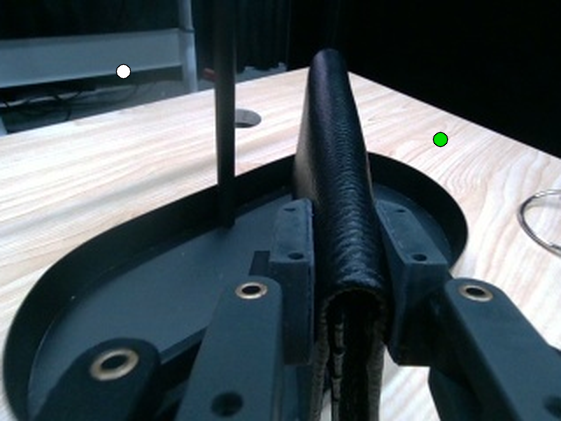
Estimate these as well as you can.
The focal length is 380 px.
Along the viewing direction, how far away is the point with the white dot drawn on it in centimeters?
161.5
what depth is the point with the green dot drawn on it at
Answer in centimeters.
44.0
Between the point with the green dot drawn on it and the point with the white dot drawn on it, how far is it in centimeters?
152.7
